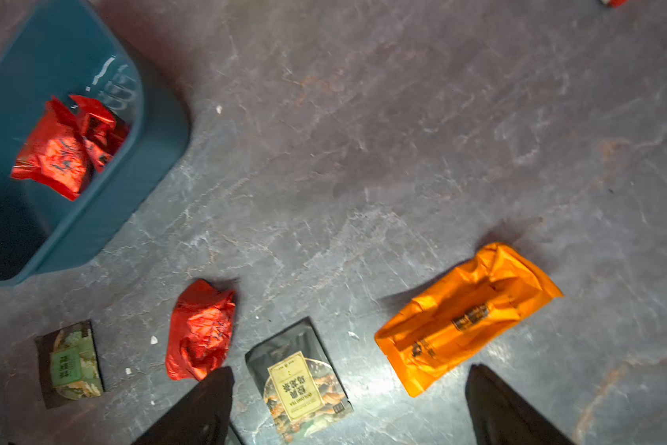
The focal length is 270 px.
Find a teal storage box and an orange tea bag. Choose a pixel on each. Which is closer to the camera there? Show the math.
Teal storage box: pixel (36, 232), depth ≈ 30.5 cm
Orange tea bag: pixel (494, 290), depth ≈ 20.2 cm
Compare the depths: 20.2 < 30.5
Closer: orange tea bag
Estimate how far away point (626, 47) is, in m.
0.203
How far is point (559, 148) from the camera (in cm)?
21.2
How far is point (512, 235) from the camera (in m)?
0.219
